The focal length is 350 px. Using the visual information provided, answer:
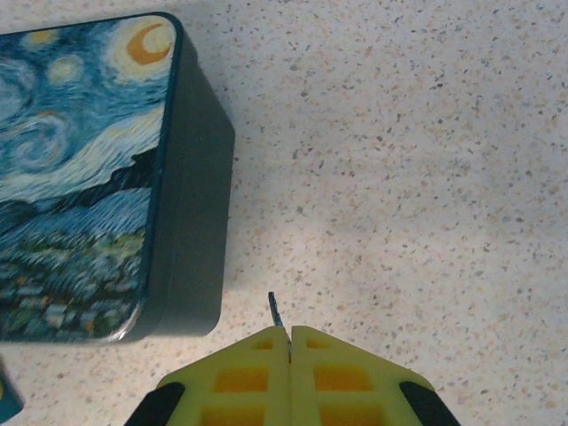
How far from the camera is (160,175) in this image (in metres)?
0.12

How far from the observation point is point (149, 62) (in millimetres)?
126

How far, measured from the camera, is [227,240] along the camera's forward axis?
0.665 ft

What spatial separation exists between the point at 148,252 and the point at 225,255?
0.09 metres

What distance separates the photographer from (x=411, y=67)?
0.19 meters

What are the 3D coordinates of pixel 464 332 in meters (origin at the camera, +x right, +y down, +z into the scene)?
(0.092, 0.059, 0.176)

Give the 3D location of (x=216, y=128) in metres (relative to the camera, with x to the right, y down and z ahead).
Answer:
(-0.033, -0.043, 0.170)

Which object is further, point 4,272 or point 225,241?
point 225,241

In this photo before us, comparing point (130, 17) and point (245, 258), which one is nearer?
point (130, 17)

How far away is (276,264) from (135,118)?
10.8 centimetres

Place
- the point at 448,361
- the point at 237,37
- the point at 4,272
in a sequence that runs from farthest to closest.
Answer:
the point at 237,37 → the point at 448,361 → the point at 4,272

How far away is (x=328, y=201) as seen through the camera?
0.637 ft

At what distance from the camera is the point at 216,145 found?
0.17m

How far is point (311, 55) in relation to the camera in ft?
0.67

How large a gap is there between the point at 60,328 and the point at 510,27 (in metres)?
0.25

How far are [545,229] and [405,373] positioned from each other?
154 mm

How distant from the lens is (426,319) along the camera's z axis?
0.591ft
